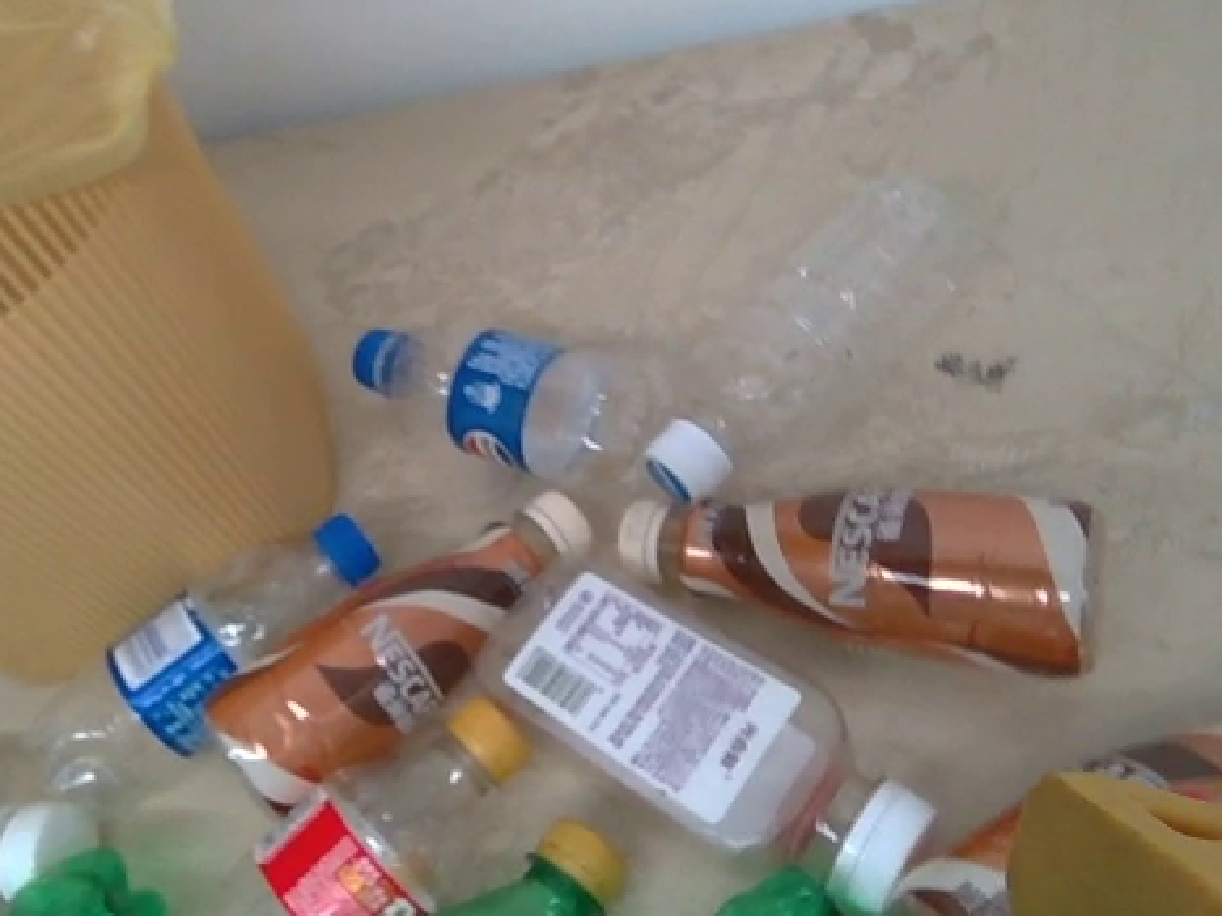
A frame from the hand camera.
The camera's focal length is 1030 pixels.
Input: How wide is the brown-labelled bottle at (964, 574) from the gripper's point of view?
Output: About 50 millimeters
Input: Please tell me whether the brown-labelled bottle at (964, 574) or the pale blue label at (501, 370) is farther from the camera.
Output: The pale blue label
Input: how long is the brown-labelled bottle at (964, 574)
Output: About 161 millimeters
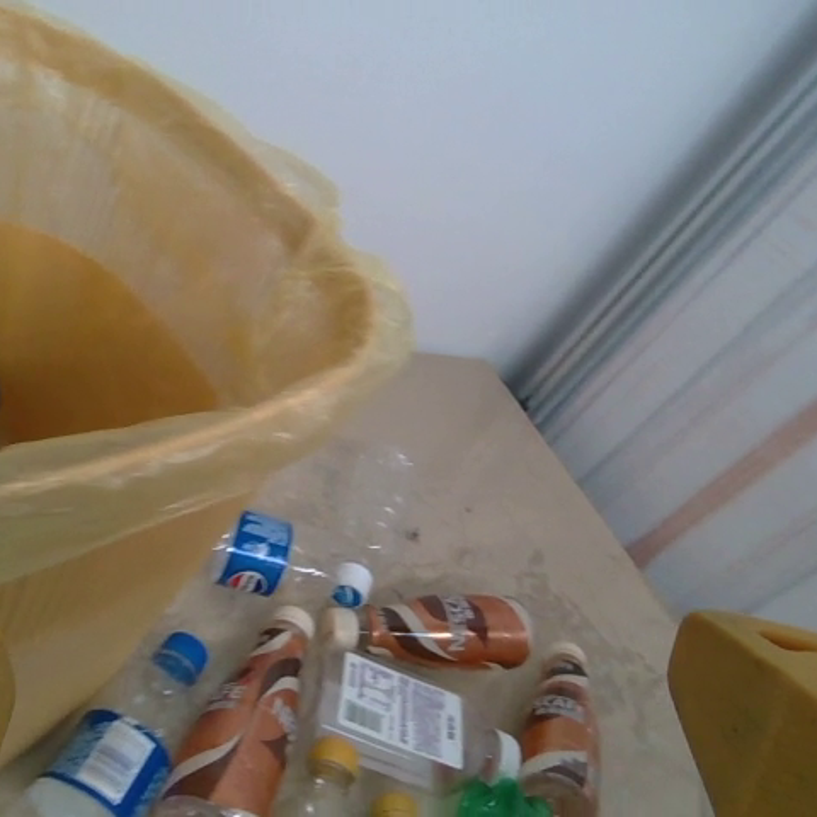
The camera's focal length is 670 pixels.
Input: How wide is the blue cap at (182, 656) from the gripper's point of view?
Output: About 28 millimeters
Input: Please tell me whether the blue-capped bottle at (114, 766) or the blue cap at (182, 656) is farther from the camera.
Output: The blue cap
